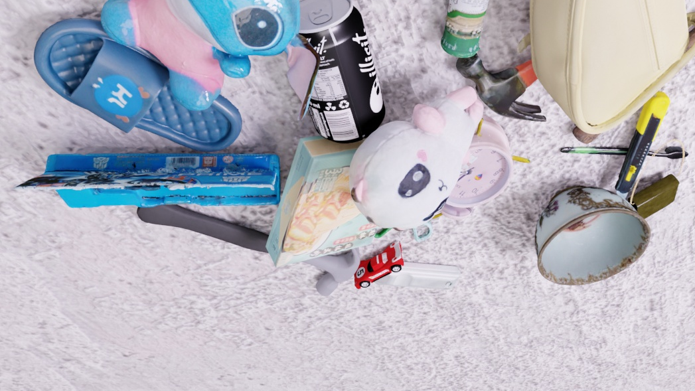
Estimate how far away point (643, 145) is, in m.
0.805
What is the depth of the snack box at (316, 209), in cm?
74.9
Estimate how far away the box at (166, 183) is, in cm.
67.1
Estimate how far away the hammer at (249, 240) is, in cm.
82.4
